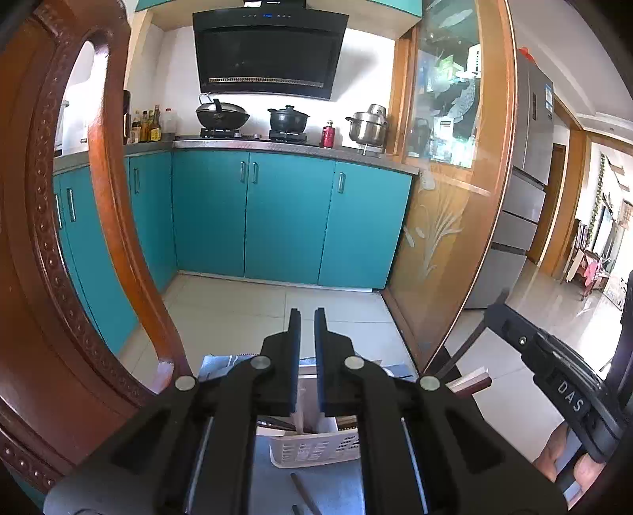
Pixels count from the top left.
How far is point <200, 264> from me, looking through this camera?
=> From the viewpoint of this photo, point <200, 264> is 4.3 feet away.
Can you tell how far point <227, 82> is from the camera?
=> From where the picture was taken, point <227, 82> is about 4.0 feet away.
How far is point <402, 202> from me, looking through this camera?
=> Along the camera's viewing axis, point <402, 202> is 4.0 feet out.
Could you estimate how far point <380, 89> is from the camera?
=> Point <380, 89> lies at roughly 4.5 feet from the camera.
